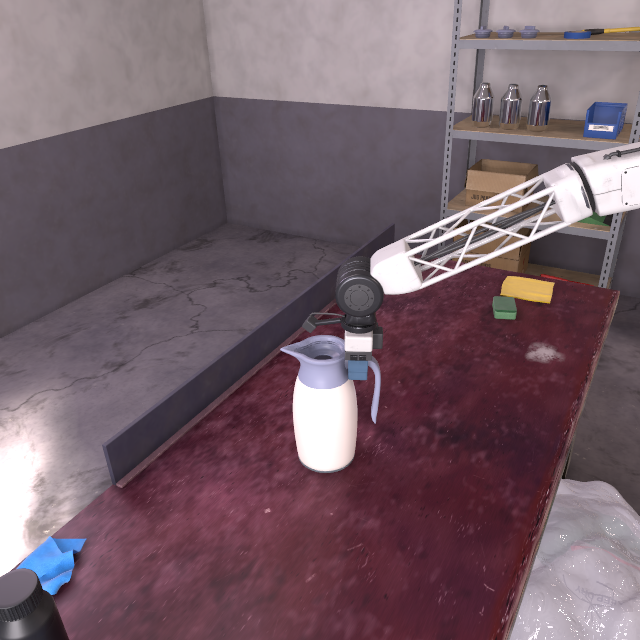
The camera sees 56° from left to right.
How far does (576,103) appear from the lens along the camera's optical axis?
3177 mm

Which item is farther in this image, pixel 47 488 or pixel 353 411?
pixel 47 488

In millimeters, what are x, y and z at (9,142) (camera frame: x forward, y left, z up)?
(3086, 1587, 907)

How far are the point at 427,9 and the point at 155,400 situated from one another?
8.373 ft

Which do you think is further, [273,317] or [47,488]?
[47,488]

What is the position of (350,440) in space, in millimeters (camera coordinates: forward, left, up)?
(1285, -65, -256)

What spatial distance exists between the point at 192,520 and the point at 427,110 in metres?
3.033

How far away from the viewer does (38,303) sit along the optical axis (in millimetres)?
3442

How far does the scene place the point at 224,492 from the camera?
1265 millimetres

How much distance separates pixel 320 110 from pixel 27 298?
7.007ft

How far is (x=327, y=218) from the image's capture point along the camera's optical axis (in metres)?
4.286

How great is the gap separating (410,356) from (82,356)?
6.647 feet

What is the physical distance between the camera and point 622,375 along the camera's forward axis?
278.9 centimetres

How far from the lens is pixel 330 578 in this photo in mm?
1074

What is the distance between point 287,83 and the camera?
398.1 cm

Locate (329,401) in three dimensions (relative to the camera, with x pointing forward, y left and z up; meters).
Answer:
(1.215, -0.019, -0.164)

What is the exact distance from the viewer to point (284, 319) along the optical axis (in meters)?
1.757

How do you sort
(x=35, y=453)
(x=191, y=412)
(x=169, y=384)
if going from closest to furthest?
1. (x=191, y=412)
2. (x=35, y=453)
3. (x=169, y=384)

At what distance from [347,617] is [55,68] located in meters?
3.221

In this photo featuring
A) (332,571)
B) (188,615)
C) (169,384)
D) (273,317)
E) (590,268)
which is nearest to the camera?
(188,615)

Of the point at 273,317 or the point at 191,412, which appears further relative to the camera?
the point at 273,317

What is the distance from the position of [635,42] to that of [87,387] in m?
2.870

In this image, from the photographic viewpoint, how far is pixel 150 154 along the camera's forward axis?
392.7cm
